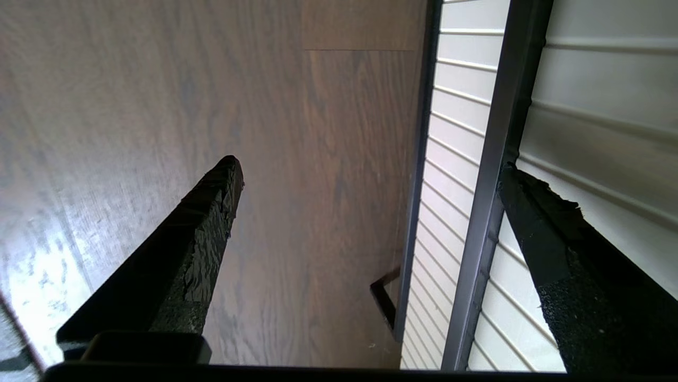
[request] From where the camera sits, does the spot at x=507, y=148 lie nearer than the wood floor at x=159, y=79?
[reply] yes
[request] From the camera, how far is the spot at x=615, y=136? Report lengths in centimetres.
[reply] 13.2 centimetres
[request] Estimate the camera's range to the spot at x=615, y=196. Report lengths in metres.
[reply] 0.134 metres
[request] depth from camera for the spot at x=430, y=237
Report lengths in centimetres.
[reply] 30.8 centimetres
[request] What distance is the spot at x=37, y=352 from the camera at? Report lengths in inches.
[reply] 15.7 inches
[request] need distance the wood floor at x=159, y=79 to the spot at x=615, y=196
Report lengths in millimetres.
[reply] 356 millimetres
